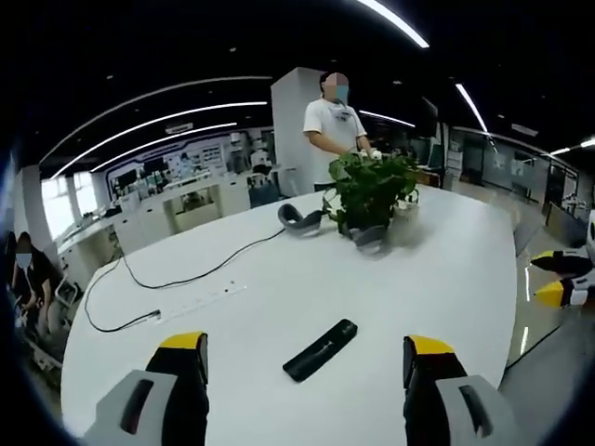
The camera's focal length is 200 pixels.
the point at (236, 190) vs the point at (300, 270) depth delta:
1852 mm
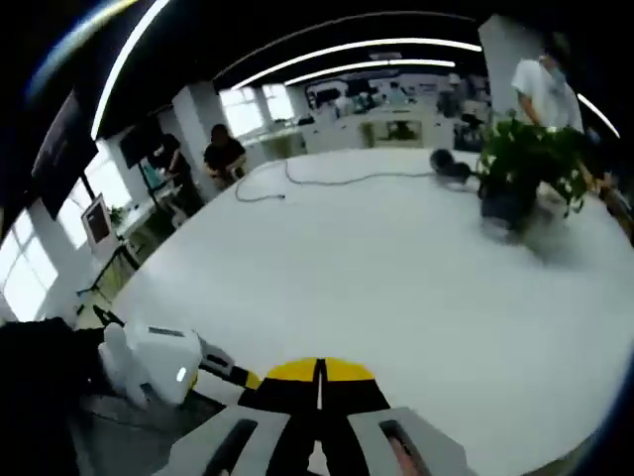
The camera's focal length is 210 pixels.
the point at (246, 103) vs the point at (181, 234) depth delta:
2910 mm
